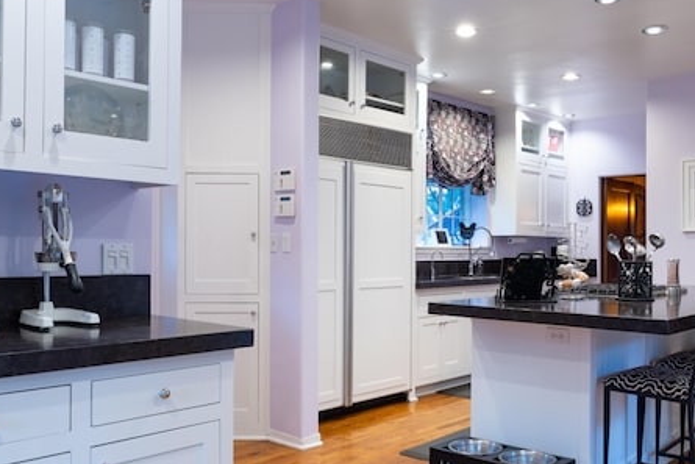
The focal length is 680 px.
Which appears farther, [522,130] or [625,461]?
[522,130]

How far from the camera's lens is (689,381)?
106 inches

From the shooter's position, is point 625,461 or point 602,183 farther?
point 602,183

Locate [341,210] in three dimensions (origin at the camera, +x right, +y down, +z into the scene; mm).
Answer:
(-37, -143, 4570)

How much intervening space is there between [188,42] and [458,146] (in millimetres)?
3033

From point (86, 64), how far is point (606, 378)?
90.9 inches

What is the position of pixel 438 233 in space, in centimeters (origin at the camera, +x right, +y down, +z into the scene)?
(86, 2, 640)

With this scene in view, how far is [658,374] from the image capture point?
284cm

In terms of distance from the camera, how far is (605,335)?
114 inches

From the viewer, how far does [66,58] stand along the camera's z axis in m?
2.05

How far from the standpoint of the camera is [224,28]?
420 centimetres

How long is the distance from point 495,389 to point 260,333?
161 centimetres

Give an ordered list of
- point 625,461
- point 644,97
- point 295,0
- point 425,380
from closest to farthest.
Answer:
point 625,461, point 295,0, point 425,380, point 644,97

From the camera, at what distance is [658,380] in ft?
8.94

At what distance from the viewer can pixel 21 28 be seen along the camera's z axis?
76.1 inches

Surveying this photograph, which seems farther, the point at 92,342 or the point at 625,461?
the point at 625,461

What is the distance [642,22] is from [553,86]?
67.8 inches

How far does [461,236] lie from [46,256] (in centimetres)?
506

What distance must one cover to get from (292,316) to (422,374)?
5.40 feet

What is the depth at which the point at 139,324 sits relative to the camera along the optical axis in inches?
85.6

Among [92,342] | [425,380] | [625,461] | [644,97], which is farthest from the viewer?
[644,97]

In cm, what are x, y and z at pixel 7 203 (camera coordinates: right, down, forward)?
(-105, -8, 222)

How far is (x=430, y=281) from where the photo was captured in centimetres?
533
